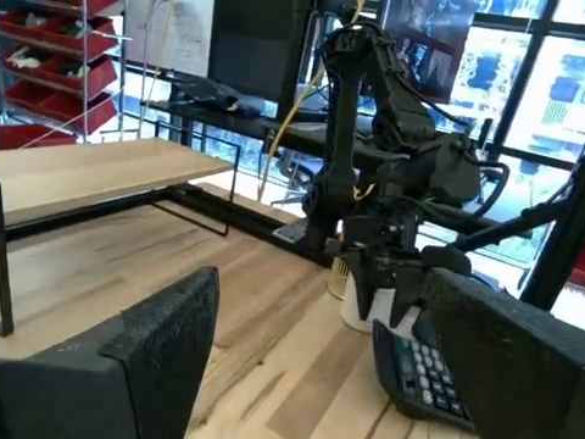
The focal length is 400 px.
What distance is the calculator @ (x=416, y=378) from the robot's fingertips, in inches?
about 16.2 inches

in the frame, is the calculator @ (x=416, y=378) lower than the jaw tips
yes

